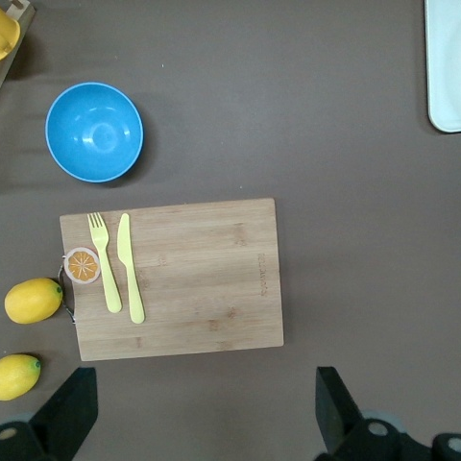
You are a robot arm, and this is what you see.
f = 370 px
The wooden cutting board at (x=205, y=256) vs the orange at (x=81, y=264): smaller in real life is the orange.
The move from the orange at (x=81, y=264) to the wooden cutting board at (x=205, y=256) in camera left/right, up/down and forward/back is 19.2 centimetres to the right, 1.2 centimetres up and 0.3 centimetres forward.
